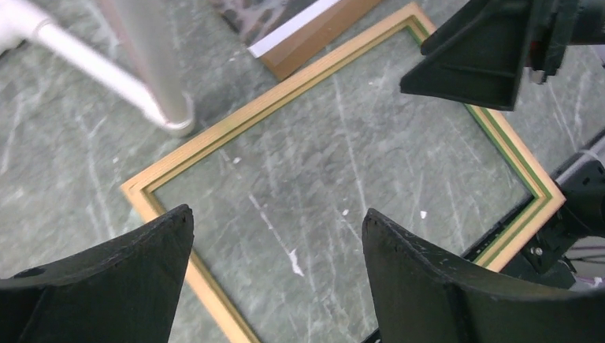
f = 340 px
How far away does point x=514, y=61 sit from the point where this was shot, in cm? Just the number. 22.0
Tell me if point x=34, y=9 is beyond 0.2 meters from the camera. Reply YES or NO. YES
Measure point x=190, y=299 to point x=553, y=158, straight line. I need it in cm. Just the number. 53.8
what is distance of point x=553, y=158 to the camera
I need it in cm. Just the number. 51.2
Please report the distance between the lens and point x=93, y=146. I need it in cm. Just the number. 34.8
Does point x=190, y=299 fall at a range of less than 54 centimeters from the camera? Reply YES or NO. YES
